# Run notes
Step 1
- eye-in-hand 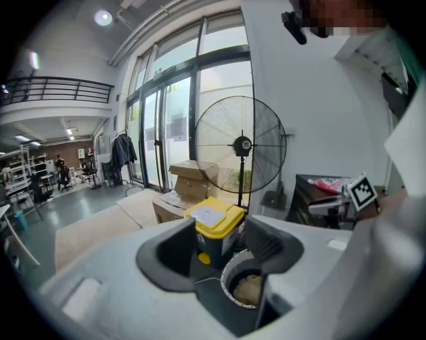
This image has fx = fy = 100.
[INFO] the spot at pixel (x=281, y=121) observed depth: 861 millimeters
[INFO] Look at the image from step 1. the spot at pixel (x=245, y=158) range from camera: 901 millimeters
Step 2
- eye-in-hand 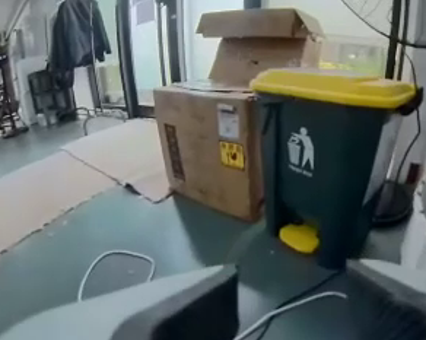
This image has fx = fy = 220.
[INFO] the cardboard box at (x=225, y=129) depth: 681 millimeters
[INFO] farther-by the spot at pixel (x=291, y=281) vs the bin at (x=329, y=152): 133 millimeters
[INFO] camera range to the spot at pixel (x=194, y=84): 933 millimeters
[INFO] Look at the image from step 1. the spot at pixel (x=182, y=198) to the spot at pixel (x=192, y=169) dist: 342 millimeters
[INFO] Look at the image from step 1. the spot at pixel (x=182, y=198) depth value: 1051 millimeters
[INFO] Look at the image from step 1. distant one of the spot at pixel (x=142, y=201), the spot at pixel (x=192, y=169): The spot at pixel (x=142, y=201)
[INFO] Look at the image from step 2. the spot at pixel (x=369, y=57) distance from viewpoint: 923 millimeters
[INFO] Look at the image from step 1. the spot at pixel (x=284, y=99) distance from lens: 796 millimeters
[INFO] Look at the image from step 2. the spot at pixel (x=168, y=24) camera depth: 1718 millimeters
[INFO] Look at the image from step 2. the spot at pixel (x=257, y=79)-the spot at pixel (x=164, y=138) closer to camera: The spot at pixel (x=257, y=79)
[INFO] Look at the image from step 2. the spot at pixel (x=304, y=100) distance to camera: 409 millimeters
